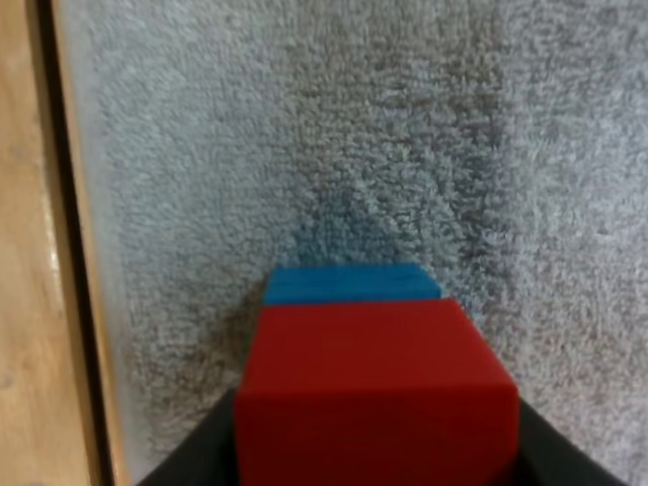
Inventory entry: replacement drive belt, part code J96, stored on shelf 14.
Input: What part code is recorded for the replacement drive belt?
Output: J96
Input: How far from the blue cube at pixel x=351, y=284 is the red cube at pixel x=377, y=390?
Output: ~5.8 cm
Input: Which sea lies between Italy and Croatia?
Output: The Adriatic Sea
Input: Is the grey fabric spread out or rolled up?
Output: Spread out
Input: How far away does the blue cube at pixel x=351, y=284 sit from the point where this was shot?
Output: About 13.9 cm from the camera.
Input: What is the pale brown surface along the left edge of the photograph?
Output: It appears to be a wooden surface.
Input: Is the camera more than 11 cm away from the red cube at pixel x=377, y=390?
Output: no
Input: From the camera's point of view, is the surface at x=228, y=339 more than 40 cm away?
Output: no
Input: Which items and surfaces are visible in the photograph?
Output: Two blocks, grey fabric, wood, dark gripper parts
